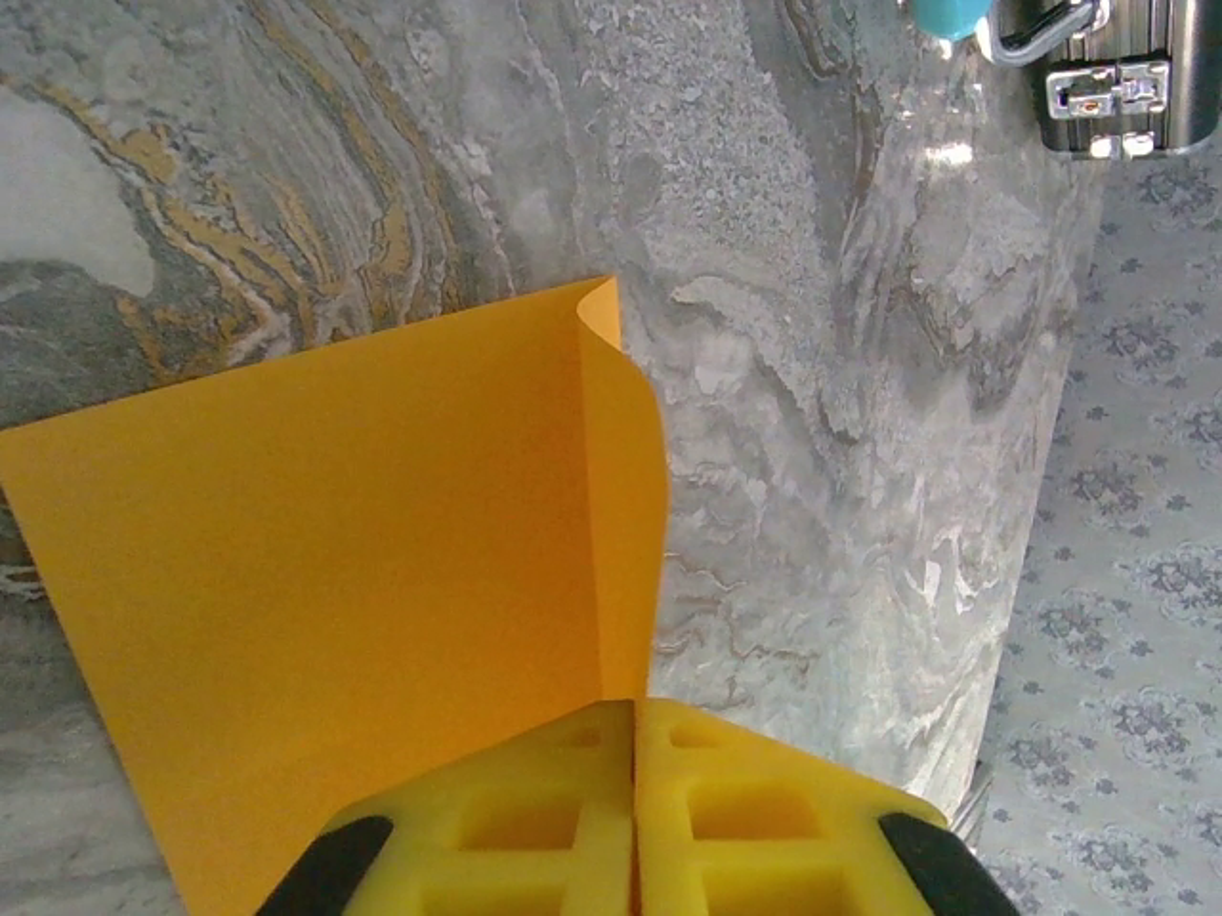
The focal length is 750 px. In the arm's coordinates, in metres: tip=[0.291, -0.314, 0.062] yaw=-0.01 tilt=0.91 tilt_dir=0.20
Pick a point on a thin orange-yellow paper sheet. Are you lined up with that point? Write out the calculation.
Thin orange-yellow paper sheet: at (333, 567)
Where the gripper would land if lowered straight down: (423, 636)
Error right in the image ≈ -0.013 m
Error up in the image ≈ 0.016 m
Image right, in the arm's axes = (cos(yaw), sin(yaw)) = (cos(-0.01), sin(-0.01)) = (1.000, -0.010)
Image up, in the arm's axes = (-sin(yaw), cos(yaw)) = (0.010, 1.000)
Move = error right × image right + error up × image up = -0.013 × (1.000, -0.010) + 0.016 × (0.010, 1.000) = (-0.013, 0.016) m
Goal = tip + move = (0.291, -0.314) + (-0.013, 0.016) = (0.278, -0.298) m
Length of the move = √((-0.013)² + 0.016²) = 0.021 m
Lined up (within 0.02 m)? 0.021 ≥ 0.02, so no
